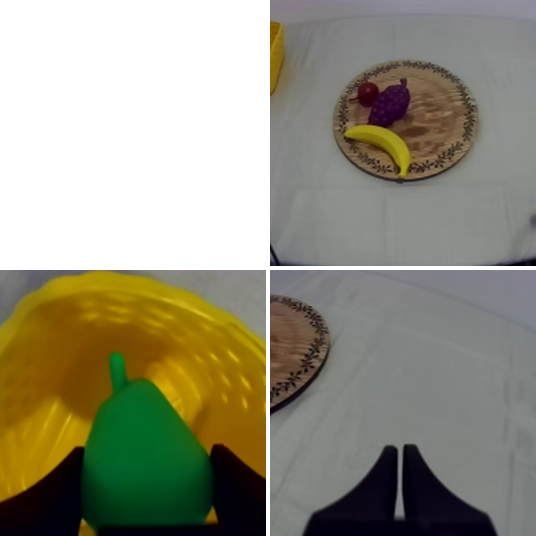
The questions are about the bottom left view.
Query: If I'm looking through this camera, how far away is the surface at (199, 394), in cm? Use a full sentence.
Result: From the viewpoint of this photo, the surface at (199, 394) is 21.2 centimetres away.
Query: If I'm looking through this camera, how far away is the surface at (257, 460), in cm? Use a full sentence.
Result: From the viewpoint of this photo, the surface at (257, 460) is 16.9 centimetres away.
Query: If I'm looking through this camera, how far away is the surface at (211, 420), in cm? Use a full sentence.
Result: From the viewpoint of this photo, the surface at (211, 420) is 21.1 centimetres away.
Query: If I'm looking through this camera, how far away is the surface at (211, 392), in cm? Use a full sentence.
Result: From the viewpoint of this photo, the surface at (211, 392) is 20.5 centimetres away.
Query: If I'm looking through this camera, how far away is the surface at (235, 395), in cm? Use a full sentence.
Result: From the viewpoint of this photo, the surface at (235, 395) is 18.5 centimetres away.
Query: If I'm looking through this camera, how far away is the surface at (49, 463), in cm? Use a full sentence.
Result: From the viewpoint of this photo, the surface at (49, 463) is 21.3 centimetres away.
